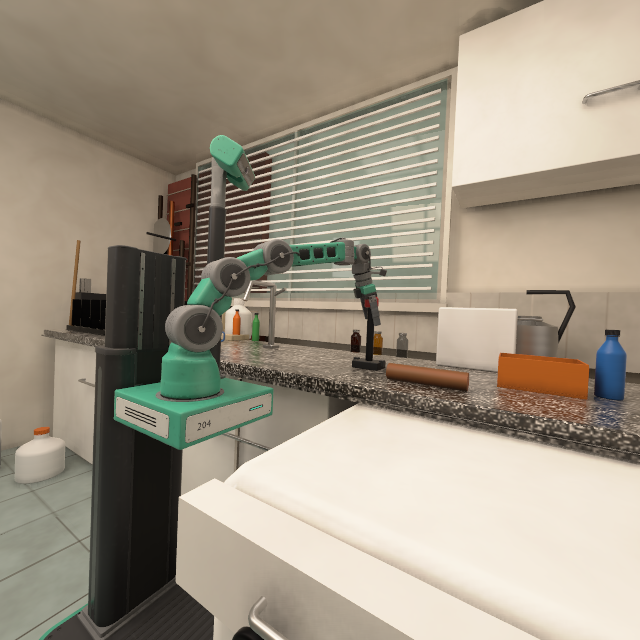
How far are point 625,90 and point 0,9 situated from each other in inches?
113.37

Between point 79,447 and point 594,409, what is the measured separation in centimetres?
283.0

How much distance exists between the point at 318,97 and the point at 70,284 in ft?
8.157

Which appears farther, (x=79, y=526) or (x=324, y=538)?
(x=79, y=526)

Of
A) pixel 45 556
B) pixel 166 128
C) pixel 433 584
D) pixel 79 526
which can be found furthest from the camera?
pixel 166 128

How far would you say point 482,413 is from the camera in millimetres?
732

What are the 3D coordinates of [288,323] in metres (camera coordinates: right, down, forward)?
(-0.243, 0.027, 2.331)

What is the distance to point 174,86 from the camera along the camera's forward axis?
1.985 meters

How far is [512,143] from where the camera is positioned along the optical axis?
1356 mm

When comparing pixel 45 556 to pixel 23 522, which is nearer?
pixel 45 556

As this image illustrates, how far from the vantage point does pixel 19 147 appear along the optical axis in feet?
7.439

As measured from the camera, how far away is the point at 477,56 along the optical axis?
1.435 meters

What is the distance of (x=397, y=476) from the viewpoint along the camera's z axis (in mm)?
498

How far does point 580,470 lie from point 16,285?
3319 mm

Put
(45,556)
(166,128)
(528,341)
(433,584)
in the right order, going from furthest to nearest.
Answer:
1. (166,128)
2. (45,556)
3. (528,341)
4. (433,584)

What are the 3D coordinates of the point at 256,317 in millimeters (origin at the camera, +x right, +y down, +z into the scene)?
(-446, -18, 2119)

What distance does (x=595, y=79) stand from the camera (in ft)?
3.963

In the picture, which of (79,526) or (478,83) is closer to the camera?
(478,83)

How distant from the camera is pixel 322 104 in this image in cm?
209.3

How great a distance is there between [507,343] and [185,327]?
1.187 meters

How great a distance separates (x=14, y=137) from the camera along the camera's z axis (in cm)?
224.2

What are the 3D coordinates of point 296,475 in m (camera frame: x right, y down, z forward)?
(-0.038, 0.251, 0.487)

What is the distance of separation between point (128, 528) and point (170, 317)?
600mm
